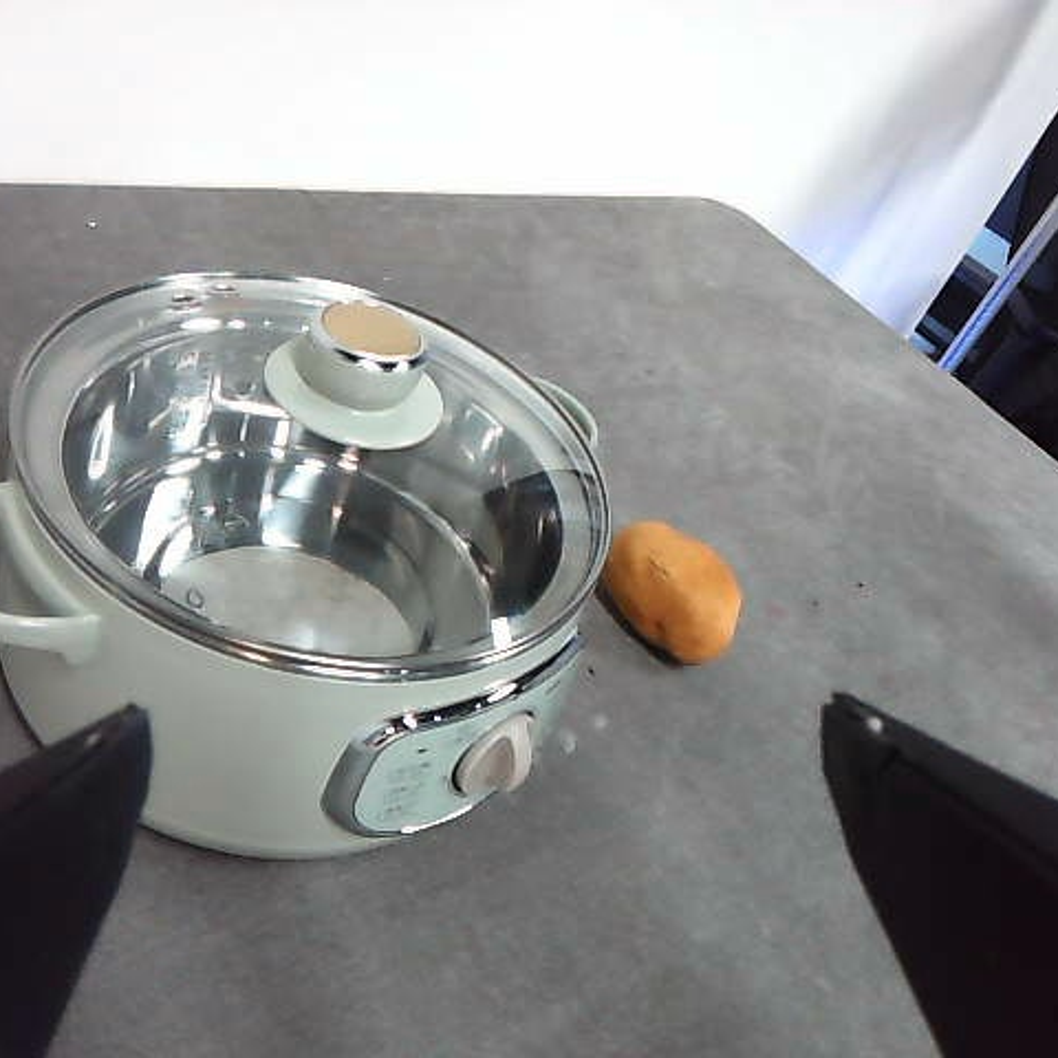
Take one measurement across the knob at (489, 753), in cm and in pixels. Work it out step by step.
True size: about 2.7 cm
Opposite edges: (463, 753), (532, 753)
Apparent size = 532 - 463 = 69 px
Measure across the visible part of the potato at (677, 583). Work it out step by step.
True size: about 6.5 cm
Opposite edges: (644, 636), (703, 543)
Apparent size = sqrt((703 - 644)^2 + (636 - 543)^2) = 110 px
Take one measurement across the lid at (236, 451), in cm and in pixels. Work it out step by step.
True size: about 23.7 cm
Opposite edges: (15, 382), (597, 566)
Apparent size = sqrt((597 - 15)^2 + (566 - 382)^2) = 610 px
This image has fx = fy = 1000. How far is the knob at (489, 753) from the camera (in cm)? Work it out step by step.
Depth = focal length * true size / apparent size = 1000 * 2.7 / 69 = 39.1 cm
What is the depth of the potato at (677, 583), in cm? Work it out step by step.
Depth = focal length * true size / apparent size = 1000 * 6.5 / 110 = 59.1 cm
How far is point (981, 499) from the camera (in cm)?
83.8
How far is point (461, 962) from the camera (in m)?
0.412
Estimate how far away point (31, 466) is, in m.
0.348
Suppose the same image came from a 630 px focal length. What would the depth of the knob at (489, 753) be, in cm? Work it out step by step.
Depth = focal length * true size / apparent size = 630 * 2.7 / 69 = 24.7 cm
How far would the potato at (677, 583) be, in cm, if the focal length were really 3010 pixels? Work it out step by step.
Depth = focal length * true size / apparent size = 3010 * 6.5 / 110 = 177.9 cm
